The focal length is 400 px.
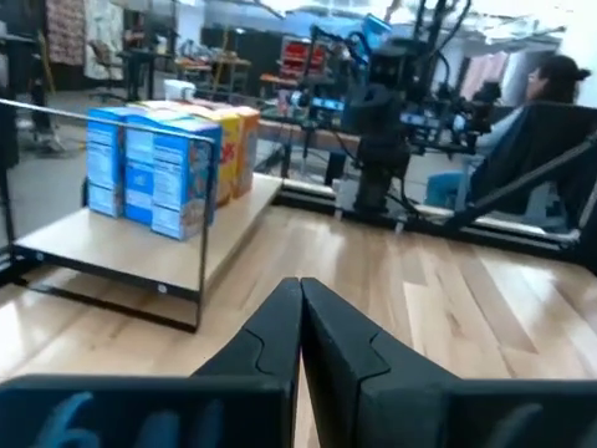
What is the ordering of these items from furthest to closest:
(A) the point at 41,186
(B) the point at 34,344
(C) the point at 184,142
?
(A) the point at 41,186
(C) the point at 184,142
(B) the point at 34,344

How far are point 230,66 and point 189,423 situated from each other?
3.71 meters

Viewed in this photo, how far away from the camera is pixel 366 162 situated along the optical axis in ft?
2.28

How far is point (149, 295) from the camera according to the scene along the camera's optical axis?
404 millimetres

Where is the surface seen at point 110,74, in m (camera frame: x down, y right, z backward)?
(-1.335, -1.677, -3.464)

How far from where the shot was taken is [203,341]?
1.164ft

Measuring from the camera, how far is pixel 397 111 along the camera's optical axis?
0.53 m

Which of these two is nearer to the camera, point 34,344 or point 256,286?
point 34,344

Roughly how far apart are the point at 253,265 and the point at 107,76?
11.961 ft

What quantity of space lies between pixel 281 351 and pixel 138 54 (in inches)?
156.86

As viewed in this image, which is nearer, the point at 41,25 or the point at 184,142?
the point at 184,142

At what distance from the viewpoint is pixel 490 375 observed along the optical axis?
0.39 m

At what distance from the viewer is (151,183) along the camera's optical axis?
0.43 meters

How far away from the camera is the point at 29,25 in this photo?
3.10 metres

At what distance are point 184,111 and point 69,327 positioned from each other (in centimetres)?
28.5

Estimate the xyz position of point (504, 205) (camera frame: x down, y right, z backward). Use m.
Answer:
(-0.029, 0.335, -0.682)

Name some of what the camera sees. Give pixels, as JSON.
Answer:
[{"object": "person", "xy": [540, 92]}]

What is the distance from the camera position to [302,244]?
1.945 ft
